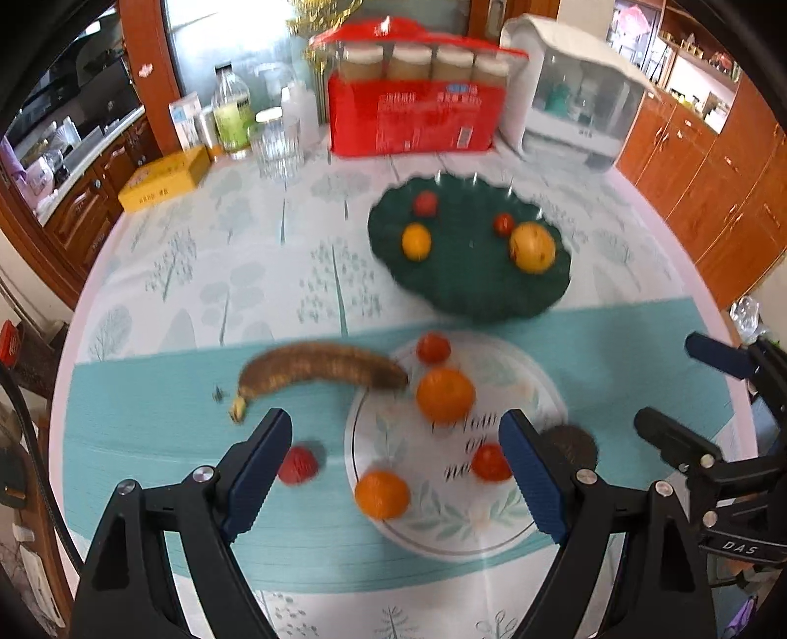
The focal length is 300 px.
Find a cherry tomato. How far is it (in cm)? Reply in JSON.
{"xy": [433, 349], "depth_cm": 25.3}
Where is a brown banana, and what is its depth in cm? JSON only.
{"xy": [288, 364], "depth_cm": 23.1}
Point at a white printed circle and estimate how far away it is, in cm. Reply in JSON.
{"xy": [457, 517], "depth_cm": 20.6}
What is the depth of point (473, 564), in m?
0.185
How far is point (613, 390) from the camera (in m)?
0.259
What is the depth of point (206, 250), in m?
0.332
